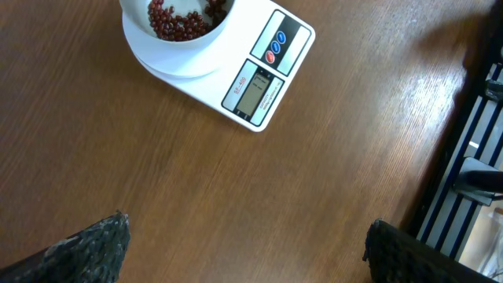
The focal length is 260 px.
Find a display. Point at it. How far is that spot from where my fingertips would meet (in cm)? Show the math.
Where the fingertips would meet: pixel (249, 232), depth ~ 9.5 cm
Display: pixel (257, 87), depth ~ 31.6 cm
Ahead = object depth - fingertip depth = 31.6 - 9.5 = 22.1 cm
Right of the fingertips ~ 0.8 cm
Down from the fingertips ~ -10.1 cm
Total distance = sqrt(ahead**2 + right**2 + down**2) = sqrt(22.1**2 + 0.8**2 + (-10.1)**2) = 24.3 cm
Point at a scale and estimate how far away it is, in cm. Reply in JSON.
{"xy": [234, 73], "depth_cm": 31.2}
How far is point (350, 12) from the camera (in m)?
0.342
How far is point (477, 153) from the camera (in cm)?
32.0
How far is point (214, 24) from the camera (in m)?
0.294
